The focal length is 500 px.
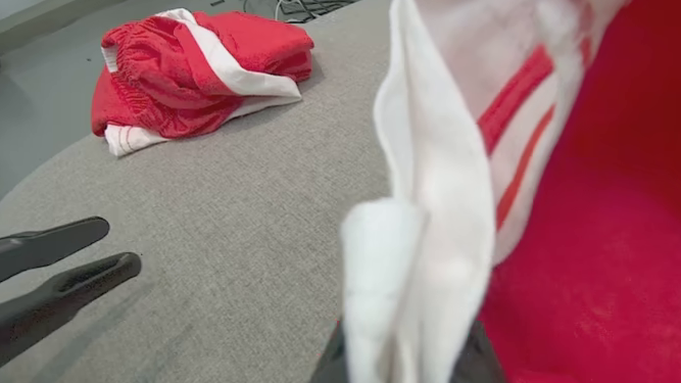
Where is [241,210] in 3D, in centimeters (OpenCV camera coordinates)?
(-5.3, 1.1, 28.0)

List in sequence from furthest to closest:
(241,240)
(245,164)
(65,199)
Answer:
(65,199), (245,164), (241,240)

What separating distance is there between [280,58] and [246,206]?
120 millimetres

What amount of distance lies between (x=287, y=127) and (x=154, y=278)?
127 millimetres

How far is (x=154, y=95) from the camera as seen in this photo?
0.350m

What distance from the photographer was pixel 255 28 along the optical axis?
0.364 metres

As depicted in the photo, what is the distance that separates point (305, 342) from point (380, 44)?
27.5 cm

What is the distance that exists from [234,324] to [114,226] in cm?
13.6

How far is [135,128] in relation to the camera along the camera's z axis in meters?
0.388

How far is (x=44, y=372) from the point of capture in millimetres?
251

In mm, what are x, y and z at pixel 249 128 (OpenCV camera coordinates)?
(-60, -42, 353)

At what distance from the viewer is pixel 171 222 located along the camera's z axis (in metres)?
0.298

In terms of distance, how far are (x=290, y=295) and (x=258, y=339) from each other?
2.3 cm

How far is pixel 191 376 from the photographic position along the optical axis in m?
0.210

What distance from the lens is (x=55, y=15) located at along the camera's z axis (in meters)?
2.329

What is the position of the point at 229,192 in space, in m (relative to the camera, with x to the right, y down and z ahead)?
(-0.063, 0.001, 0.299)

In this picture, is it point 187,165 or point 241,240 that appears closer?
point 241,240

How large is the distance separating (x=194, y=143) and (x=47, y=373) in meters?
0.170

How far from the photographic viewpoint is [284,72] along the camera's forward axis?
367 millimetres

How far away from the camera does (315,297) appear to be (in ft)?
0.703

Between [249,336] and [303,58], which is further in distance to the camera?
[303,58]

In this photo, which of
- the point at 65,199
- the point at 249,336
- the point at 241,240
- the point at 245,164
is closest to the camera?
the point at 249,336
